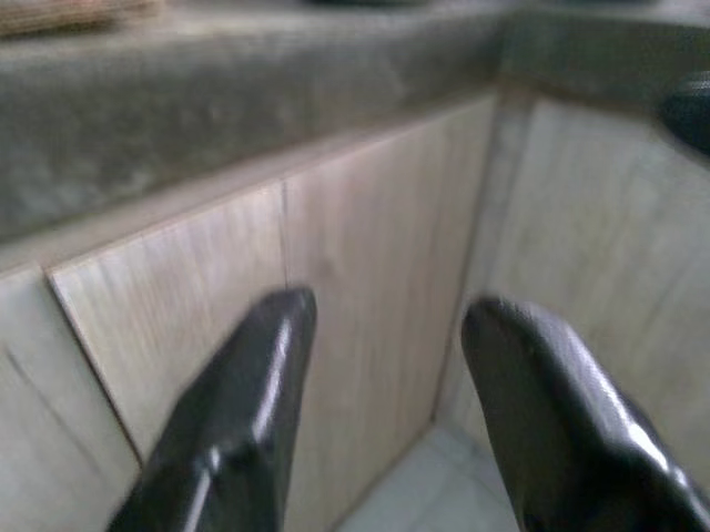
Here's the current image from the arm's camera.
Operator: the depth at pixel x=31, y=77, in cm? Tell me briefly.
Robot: Pixel x=31, y=77 sits 19.6 centimeters from the camera.
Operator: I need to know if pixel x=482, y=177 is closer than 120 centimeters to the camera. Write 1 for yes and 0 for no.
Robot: 1
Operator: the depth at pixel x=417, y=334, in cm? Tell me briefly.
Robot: From the lens, pixel x=417, y=334 is about 67.4 centimeters away.
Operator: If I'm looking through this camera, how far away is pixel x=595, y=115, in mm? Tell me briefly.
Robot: The z-distance from the camera to pixel x=595, y=115 is 488 millimeters.
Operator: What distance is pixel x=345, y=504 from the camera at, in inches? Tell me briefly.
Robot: In camera coordinates, pixel x=345, y=504 has a depth of 30.4 inches.
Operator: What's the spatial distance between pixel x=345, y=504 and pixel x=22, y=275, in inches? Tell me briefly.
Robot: The distance separating pixel x=345, y=504 and pixel x=22, y=275 is roughly 27.4 inches.
